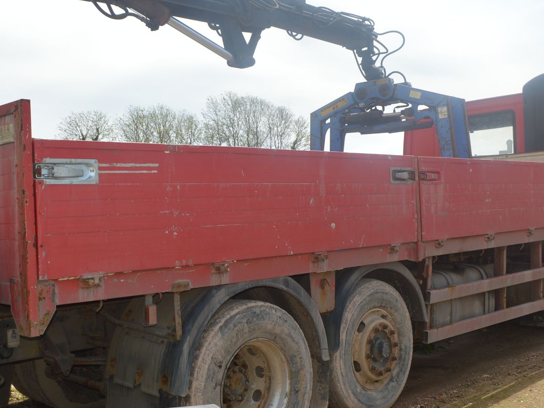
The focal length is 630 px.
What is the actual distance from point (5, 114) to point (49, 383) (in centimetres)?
239

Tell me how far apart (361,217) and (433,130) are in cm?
497

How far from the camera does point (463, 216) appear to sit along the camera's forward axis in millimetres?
6286

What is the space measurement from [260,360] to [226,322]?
0.54 m

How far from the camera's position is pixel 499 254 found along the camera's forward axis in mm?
7324

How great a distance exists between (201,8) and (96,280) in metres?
4.06

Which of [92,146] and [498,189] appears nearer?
[92,146]

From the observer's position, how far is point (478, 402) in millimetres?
5698

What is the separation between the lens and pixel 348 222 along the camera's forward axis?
489cm

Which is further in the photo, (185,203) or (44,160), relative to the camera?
(185,203)

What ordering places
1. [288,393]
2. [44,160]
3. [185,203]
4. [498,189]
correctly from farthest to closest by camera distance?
[498,189]
[288,393]
[185,203]
[44,160]

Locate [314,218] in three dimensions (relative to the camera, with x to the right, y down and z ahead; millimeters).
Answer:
(295, 103, 4571)

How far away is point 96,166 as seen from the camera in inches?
131

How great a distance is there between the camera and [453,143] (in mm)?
8222

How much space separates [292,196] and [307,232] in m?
0.29

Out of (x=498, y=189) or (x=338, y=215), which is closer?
(x=338, y=215)

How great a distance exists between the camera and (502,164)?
6.92 meters

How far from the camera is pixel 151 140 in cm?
3043

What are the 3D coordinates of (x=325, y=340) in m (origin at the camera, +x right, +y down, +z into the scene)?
(0.38, 1.00, 4.70)

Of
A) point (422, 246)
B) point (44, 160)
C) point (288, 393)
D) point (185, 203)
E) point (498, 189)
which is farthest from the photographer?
point (498, 189)

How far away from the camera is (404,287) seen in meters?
5.81

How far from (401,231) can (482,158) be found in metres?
4.11

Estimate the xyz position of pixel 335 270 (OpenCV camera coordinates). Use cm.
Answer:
(48, 50, 487)
